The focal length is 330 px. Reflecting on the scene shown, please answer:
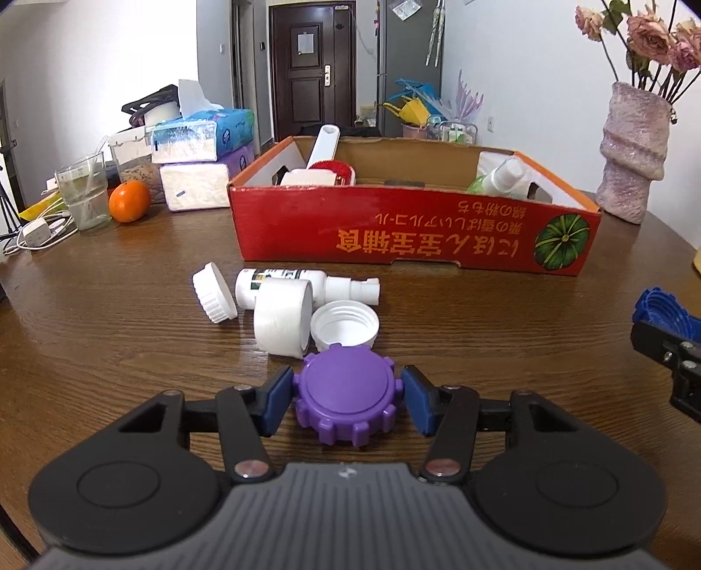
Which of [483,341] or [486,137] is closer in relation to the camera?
[483,341]

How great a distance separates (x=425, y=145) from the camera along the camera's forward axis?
0.410 m

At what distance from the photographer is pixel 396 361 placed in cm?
19.1

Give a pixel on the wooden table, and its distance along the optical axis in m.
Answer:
(131, 333), 0.206 m

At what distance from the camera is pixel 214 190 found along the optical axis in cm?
37.4

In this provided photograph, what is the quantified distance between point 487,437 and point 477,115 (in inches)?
81.76

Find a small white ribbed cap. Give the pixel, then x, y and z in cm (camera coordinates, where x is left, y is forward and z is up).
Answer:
(214, 298), at (8.4, 19.3, -0.4)

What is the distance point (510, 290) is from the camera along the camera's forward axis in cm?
24.7

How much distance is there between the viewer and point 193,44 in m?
1.776

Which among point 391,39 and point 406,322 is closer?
point 406,322

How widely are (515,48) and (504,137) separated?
0.487 meters

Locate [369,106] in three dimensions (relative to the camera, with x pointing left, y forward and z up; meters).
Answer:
(-0.284, 3.915, 2.503)

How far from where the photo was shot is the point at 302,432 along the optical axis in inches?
6.05

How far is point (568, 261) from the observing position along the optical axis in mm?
255

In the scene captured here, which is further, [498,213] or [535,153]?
[535,153]

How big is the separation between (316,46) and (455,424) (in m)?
4.769

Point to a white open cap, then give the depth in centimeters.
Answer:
(345, 325), 19.7 centimeters

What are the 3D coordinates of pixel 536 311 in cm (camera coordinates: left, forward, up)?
(-14.7, 22.6, -1.5)

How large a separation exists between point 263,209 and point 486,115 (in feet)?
6.056

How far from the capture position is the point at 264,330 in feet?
0.550

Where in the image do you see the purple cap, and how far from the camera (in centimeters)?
(348, 393), 13.5 centimeters
